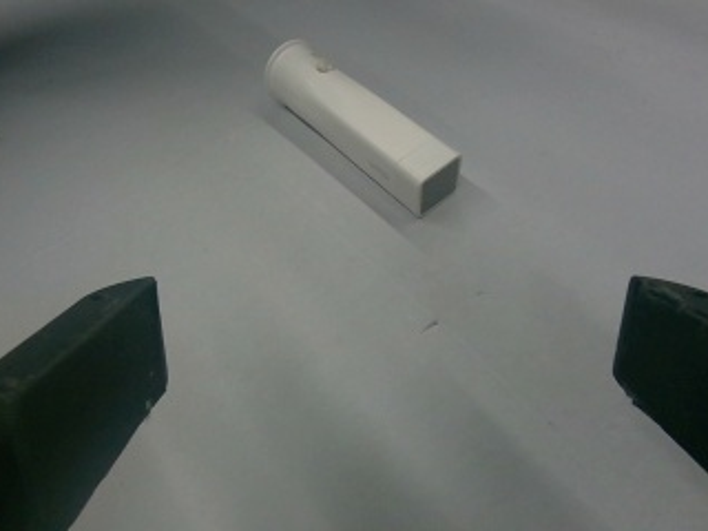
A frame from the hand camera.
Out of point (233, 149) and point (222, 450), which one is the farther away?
Point (233, 149)
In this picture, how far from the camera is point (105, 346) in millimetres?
Roughly 74 millimetres
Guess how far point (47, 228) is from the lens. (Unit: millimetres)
Roughly 189 millimetres
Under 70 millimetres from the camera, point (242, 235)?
Nope
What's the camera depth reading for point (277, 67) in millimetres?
Roughly 189 millimetres
